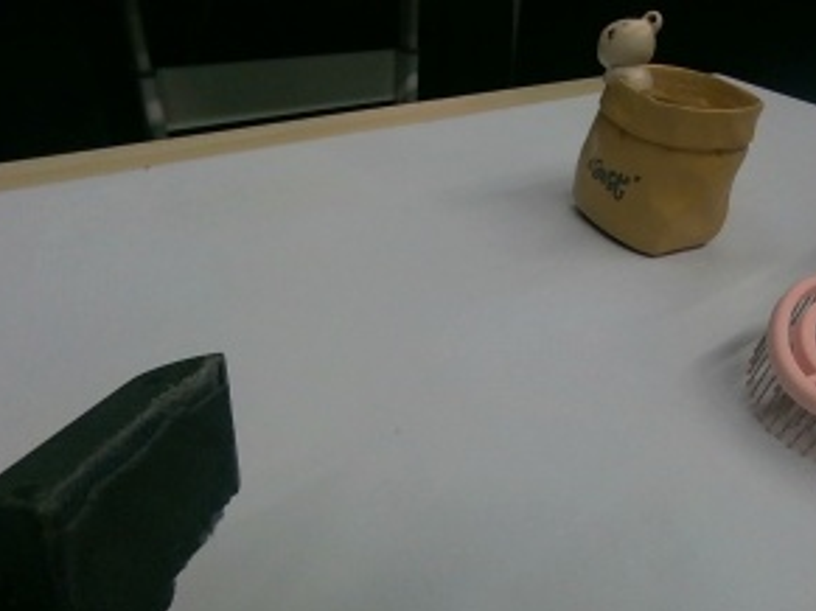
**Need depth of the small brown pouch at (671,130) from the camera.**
~0.280m.

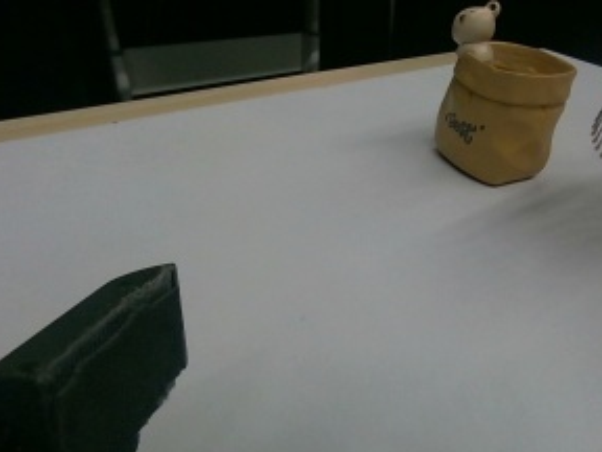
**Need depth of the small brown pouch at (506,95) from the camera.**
~0.279m.

